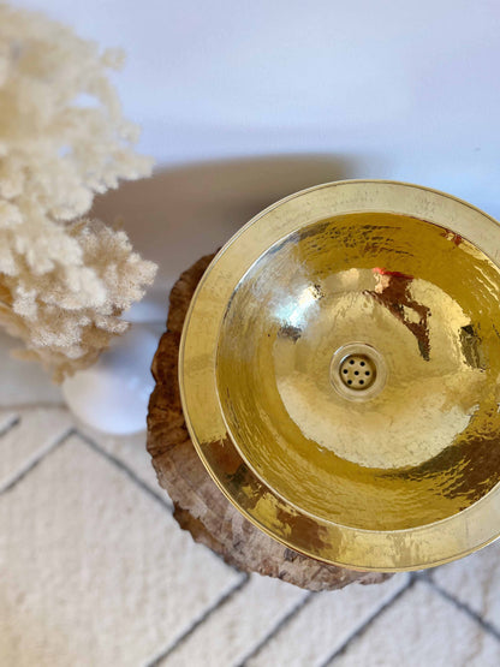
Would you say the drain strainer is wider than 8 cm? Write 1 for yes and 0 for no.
0
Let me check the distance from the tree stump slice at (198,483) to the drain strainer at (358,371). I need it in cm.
20.9
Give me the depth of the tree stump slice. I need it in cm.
95.6
